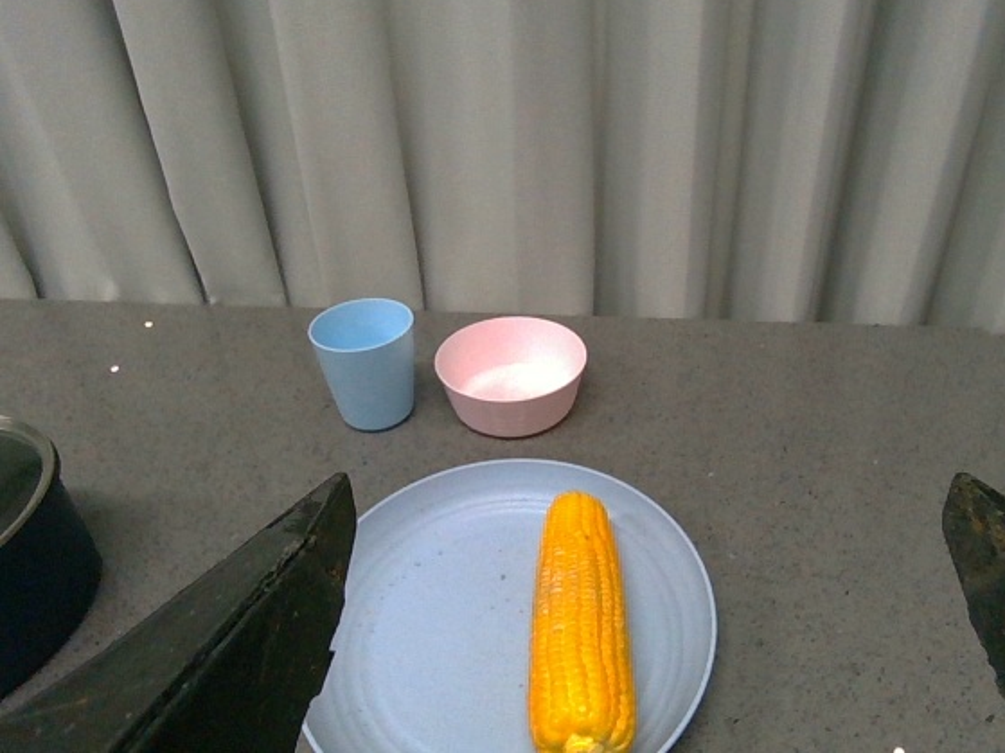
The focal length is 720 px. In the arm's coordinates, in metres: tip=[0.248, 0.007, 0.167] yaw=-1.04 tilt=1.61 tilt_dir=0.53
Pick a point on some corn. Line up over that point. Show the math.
Corn: at (581, 685)
Going straight down, the gripper lands: below the picture
Error right in the picture ≈ -0.011 m
Error up in the picture ≈ 0.131 m
Picture right, in the arm's axes = (cos(yaw), sin(yaw)) = (cos(-1.04), sin(-1.04)) = (0.506, -0.862)
Picture up, in the arm's axes = (-sin(yaw), cos(yaw)) = (0.862, 0.506)
Move = error right × picture right + error up × picture up = -0.011 × (0.506, -0.862) + 0.131 × (0.862, 0.506) = (0.107, 0.076) m
New position = tip + move = (0.248, 0.007) + (0.107, 0.076) = (0.355, 0.083) m
Length of the move = √(0.107² + 0.076²) = 0.131 m
Lined up before moving (within 0.02 m)? 0.131 ≥ 0.02, so no
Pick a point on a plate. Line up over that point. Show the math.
Plate: at (434, 635)
Going straight down, the gripper lands: below the picture
Error right in the picture ≈ -0.093 m
Error up in the picture ≈ 0.191 m
Picture right, in the arm's axes = (cos(yaw), sin(yaw)) = (cos(-1.04), sin(-1.04)) = (0.506, -0.862)
Picture up, in the arm's axes = (-sin(yaw), cos(yaw)) = (0.862, 0.506)
Move = error right × picture right + error up × picture up = -0.093 × (0.506, -0.862) + 0.191 × (0.862, 0.506) = (0.118, 0.177) m
New position = tip + move = (0.248, 0.007) + (0.118, 0.177) = (0.366, 0.184) m
Length of the move = √(0.118² + 0.177²) = 0.213 m
Lined up before moving (within 0.02 m)? 0.213 ≥ 0.02, so no
